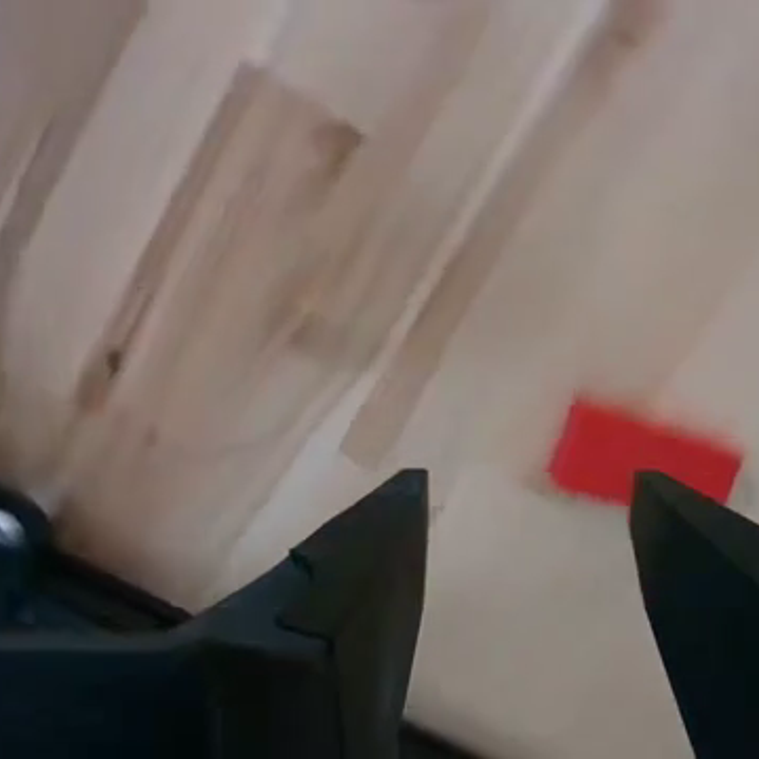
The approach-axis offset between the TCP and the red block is 12 cm.
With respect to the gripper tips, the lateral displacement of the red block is 5 cm to the right.
